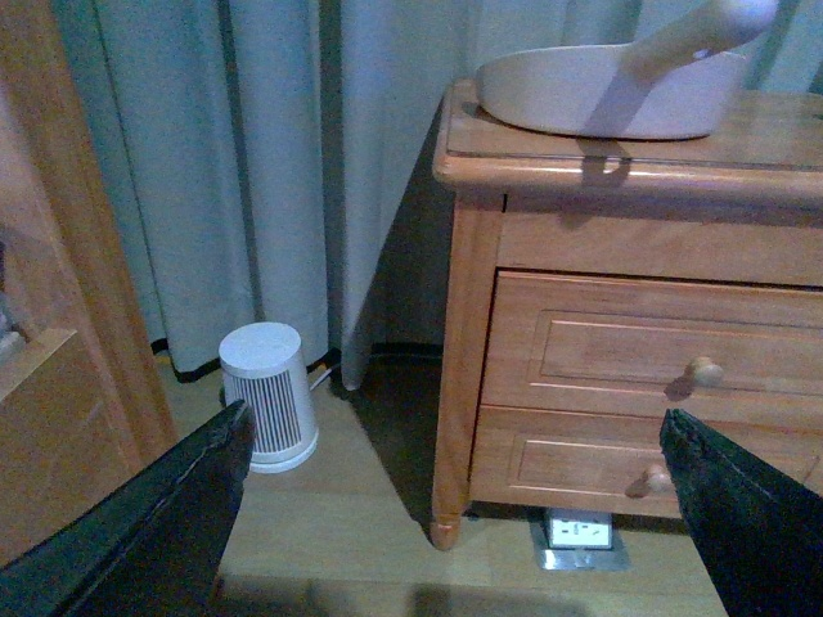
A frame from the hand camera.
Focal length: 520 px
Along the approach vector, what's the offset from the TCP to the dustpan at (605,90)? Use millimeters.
That'd be 336 millimeters.
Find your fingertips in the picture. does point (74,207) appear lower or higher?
In the picture, point (74,207) appears higher than the fingertips.
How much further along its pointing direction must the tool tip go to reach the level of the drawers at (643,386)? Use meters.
Still 0.280 meters.
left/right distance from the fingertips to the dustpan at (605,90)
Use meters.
It comes to 0.137 meters to the right.
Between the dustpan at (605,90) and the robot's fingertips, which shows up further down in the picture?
In the picture, the robot's fingertips appear further down.
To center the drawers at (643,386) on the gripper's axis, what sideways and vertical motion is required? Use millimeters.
Move the gripper 196 millimeters to the right and 209 millimeters down.
